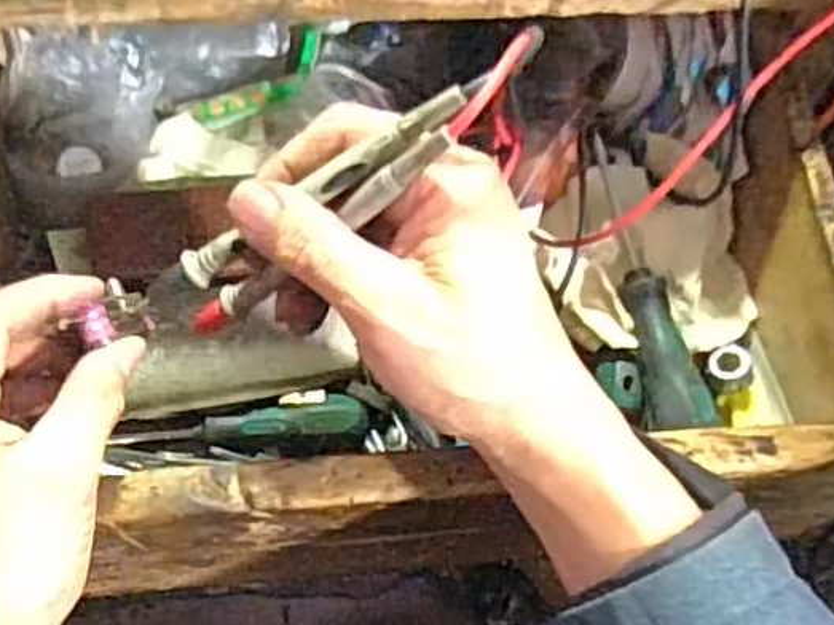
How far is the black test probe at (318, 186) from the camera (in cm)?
32.2
